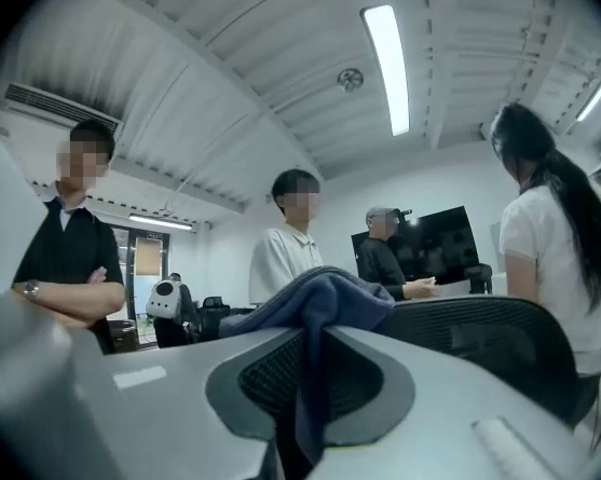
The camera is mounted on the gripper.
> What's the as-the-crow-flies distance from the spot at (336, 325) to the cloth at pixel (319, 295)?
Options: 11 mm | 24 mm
24 mm
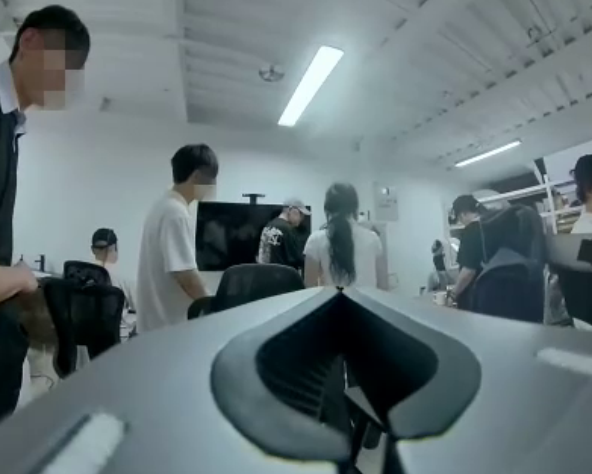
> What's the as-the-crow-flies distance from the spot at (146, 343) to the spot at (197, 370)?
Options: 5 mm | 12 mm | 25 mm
25 mm
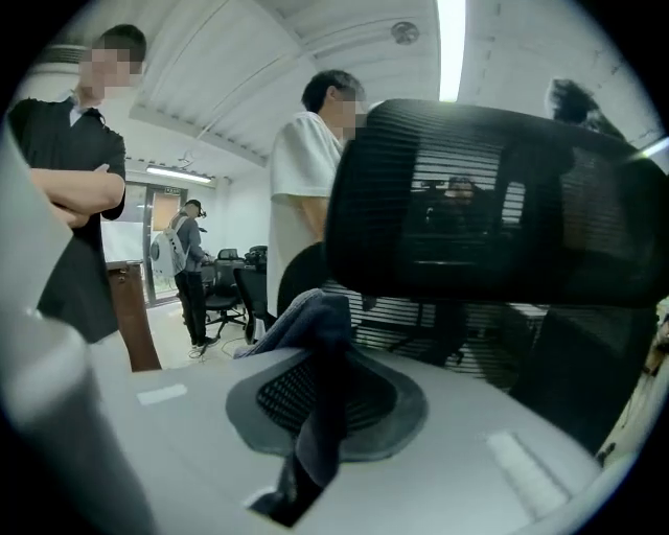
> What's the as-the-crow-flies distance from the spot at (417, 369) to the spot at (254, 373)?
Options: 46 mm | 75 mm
75 mm
